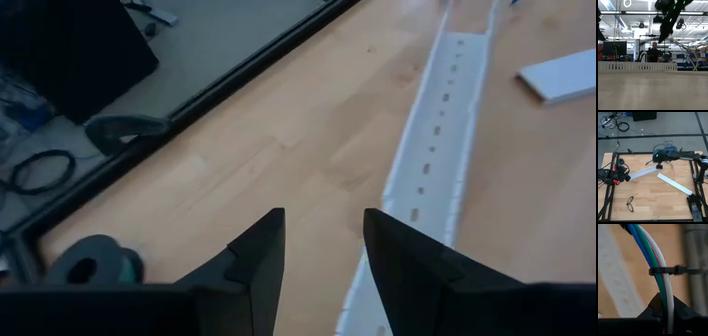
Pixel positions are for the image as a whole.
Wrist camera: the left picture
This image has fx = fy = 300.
need to line the fingers up with the slotted white duct at x=438, y=160, which way, left or right?
Right, as far as I can tell.
Give the along-axis distance from the fingertip plane to the slotted white duct at x=438, y=160.
0.172 m more.
